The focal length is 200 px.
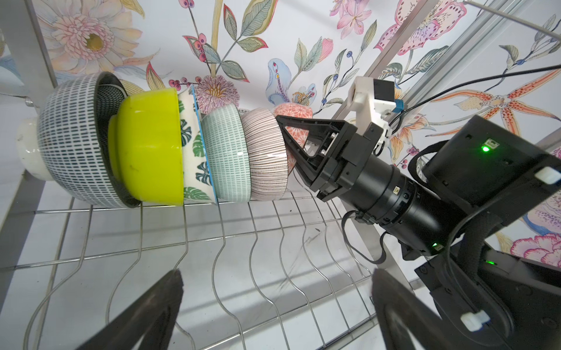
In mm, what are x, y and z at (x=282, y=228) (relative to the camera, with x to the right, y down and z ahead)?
(8, 84, 305)

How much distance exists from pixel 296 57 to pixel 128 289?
1.336 feet

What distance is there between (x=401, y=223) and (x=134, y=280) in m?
0.263

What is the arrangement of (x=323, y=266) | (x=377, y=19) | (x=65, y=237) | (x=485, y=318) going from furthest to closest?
(x=377, y=19) → (x=323, y=266) → (x=65, y=237) → (x=485, y=318)

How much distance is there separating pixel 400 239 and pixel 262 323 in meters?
0.168

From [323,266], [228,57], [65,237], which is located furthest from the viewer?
[228,57]

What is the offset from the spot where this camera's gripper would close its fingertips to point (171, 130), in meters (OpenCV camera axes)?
(-0.085, -0.081, 0.063)

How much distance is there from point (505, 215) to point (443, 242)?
0.161ft

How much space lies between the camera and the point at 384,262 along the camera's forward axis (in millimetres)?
281

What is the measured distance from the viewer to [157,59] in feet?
1.027

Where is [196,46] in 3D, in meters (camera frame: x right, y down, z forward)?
(-0.131, -0.187, 0.318)

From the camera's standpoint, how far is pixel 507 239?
0.375m

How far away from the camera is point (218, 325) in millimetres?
199

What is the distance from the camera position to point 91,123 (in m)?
0.130

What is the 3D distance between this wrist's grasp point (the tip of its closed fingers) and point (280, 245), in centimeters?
19.6

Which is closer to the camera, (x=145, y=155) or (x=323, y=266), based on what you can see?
(x=145, y=155)

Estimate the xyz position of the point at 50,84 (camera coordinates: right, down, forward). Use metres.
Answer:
(-0.214, -0.076, 0.185)

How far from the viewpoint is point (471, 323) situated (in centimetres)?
13.4

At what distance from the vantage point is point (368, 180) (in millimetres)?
188

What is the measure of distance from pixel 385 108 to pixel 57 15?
1.369ft

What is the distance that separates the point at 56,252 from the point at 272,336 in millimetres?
214

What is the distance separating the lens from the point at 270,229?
29.1 cm

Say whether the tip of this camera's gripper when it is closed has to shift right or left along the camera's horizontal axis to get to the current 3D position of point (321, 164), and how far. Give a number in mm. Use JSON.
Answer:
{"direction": "right", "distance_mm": 44}

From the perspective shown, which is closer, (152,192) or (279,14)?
(152,192)

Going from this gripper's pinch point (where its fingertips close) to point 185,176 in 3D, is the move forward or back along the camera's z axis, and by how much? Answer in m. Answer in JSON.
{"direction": "forward", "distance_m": 0.075}

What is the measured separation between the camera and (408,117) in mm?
539
